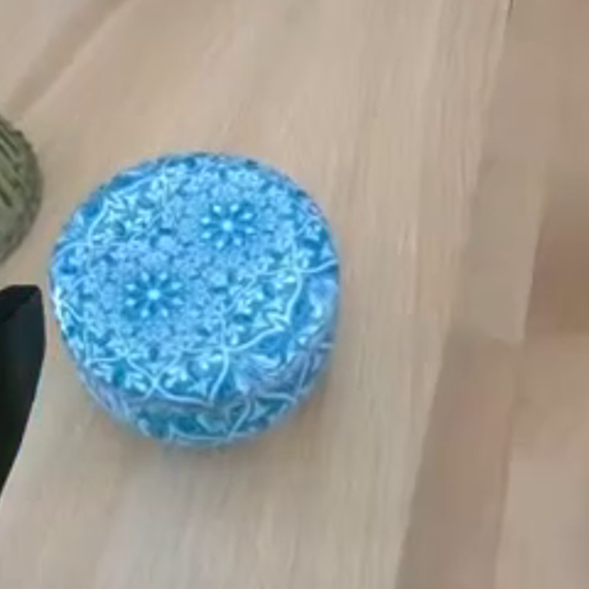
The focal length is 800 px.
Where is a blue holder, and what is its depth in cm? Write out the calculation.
Position in the image: (197, 298)
Edges: (195, 153), (195, 442)
Apparent span = 442 - 153 = 289 px
Physical span ~ 6.4 cm
Depth = focal length * physical span / apparent span = 800 * 6.4 / 289 = 17.7 cm
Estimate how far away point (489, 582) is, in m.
0.29
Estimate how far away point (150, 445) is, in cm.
18.4
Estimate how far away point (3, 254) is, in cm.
21.7
